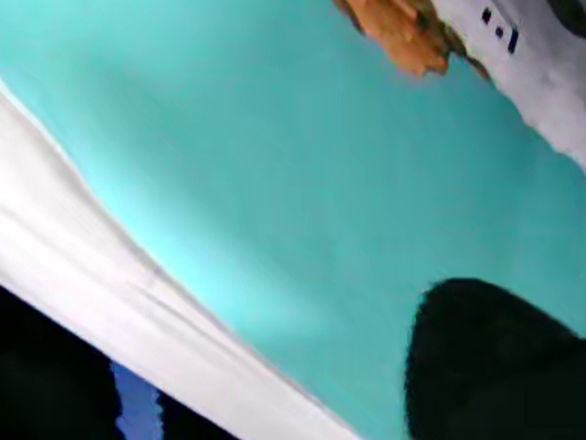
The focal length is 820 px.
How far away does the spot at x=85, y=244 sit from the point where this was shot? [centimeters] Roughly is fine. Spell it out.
Nine centimetres.
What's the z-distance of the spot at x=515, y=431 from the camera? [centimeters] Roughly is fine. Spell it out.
Eight centimetres.
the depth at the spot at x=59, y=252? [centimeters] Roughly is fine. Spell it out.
Nine centimetres.
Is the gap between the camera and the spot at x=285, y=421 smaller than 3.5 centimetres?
No.
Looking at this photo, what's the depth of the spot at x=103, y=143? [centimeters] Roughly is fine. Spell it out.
Ten centimetres.
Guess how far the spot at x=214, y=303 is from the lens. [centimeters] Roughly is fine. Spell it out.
Nine centimetres.
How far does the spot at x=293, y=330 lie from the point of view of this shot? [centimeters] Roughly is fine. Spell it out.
Nine centimetres.
